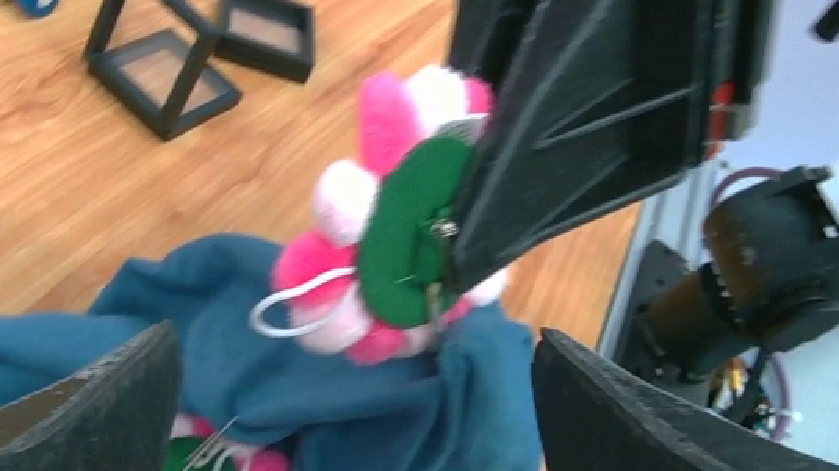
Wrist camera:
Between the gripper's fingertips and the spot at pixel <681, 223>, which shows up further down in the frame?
the gripper's fingertips
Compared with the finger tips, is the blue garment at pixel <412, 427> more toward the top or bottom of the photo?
bottom
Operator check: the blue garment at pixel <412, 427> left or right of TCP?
right
